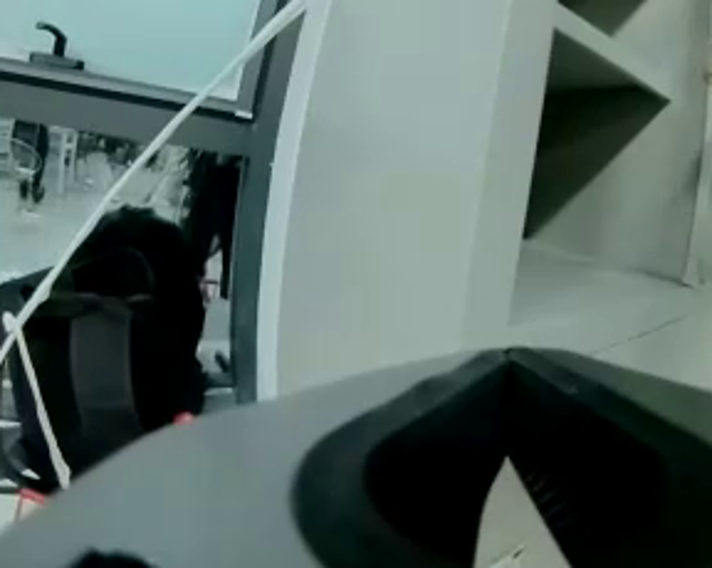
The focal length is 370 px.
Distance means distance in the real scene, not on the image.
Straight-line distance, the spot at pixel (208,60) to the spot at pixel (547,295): 80.4 cm.
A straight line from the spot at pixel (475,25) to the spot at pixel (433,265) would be 11.8 cm long.
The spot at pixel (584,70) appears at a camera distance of 26.0 cm.
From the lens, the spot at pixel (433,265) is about 17.7 cm away.
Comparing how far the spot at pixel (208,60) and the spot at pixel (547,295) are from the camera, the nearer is the spot at pixel (547,295).
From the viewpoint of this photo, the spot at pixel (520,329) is 17.9 cm away.
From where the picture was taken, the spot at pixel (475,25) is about 13.9 cm away.
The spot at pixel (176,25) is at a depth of 67.6 cm.
